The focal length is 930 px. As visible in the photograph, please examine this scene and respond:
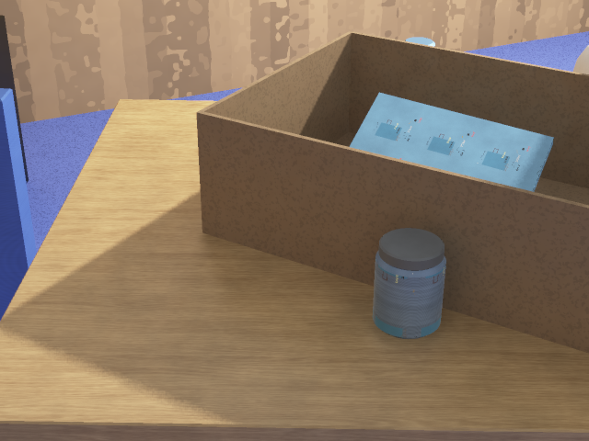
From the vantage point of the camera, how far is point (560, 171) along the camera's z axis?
1.356 meters

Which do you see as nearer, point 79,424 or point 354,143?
point 79,424

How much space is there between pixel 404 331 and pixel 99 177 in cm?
57.6

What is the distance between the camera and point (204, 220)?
1.219 m

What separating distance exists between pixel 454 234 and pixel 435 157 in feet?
0.695

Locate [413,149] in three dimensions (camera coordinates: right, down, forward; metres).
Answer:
(0.157, -0.094, 1.227)

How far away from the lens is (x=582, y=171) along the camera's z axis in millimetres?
1338

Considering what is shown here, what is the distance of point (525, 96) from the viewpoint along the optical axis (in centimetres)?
133.6

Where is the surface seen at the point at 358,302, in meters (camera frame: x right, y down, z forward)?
(0.075, 0.096, 1.085)

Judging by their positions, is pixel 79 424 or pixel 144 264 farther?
pixel 144 264

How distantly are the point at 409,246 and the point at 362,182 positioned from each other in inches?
4.31

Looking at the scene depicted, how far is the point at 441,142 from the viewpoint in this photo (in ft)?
4.028

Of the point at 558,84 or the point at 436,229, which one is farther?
the point at 558,84

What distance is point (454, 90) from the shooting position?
1392mm

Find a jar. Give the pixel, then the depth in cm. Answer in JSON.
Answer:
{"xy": [409, 283], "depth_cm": 98.0}

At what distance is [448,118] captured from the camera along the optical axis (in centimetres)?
125.1

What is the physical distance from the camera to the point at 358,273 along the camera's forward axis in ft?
3.677

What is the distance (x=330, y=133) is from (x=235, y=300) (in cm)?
46.3
